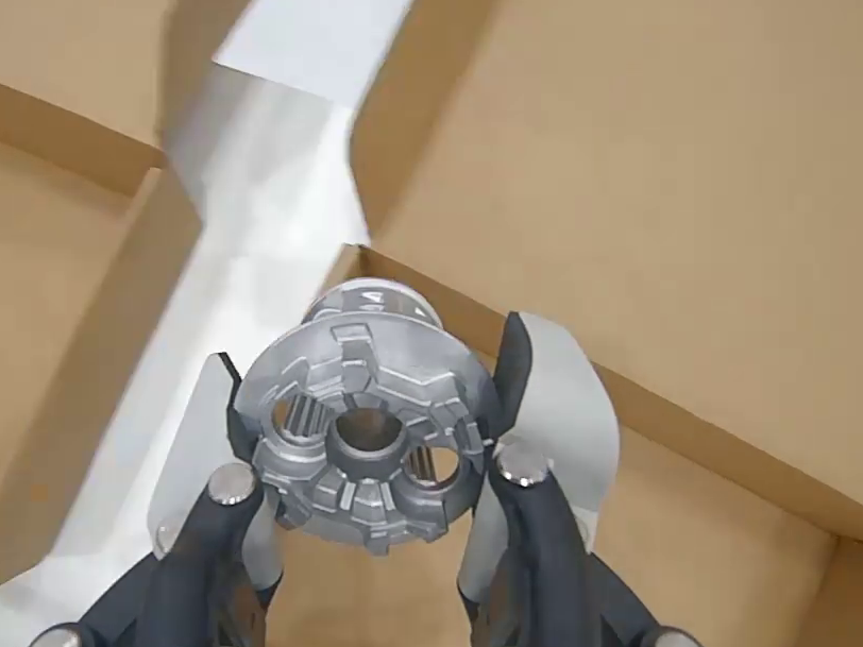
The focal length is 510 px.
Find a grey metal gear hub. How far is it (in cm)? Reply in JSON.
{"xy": [350, 407], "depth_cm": 10.8}
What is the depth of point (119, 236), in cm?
22.3
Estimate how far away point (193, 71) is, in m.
0.255
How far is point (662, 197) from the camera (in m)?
0.239
